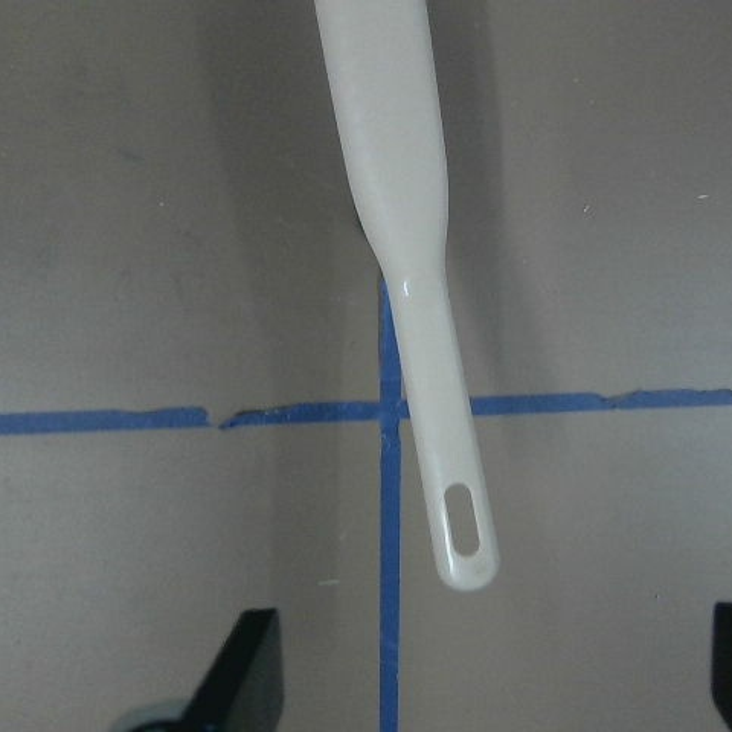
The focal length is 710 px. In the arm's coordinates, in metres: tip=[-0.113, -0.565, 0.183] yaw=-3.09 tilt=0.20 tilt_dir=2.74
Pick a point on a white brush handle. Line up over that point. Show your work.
White brush handle: at (374, 38)
Spot straight below the gripper: (421, 471)
Gap right in the picture ≈ -0.012 m
Gap up in the picture ≈ 0.156 m
Picture right, in the arm's axes = (cos(yaw), sin(yaw)) = (cos(-3.09), sin(-3.09)) = (-0.999, -0.052)
Picture up, in the arm's axes = (-sin(yaw), cos(yaw)) = (0.052, -0.999)
Move = gap right × picture right + gap up × picture up = -0.012 × (-0.999, -0.052) + 0.156 × (0.052, -0.999) = (0.020, -0.155) m
Goal = tip + move = (-0.113, -0.565) + (0.020, -0.155) = (-0.093, -0.720) m
Distance to move = √(0.020² + (-0.155)²) = 0.156 m
Already lined up (within 0.02 m)? 0.156 ≥ 0.02, so no
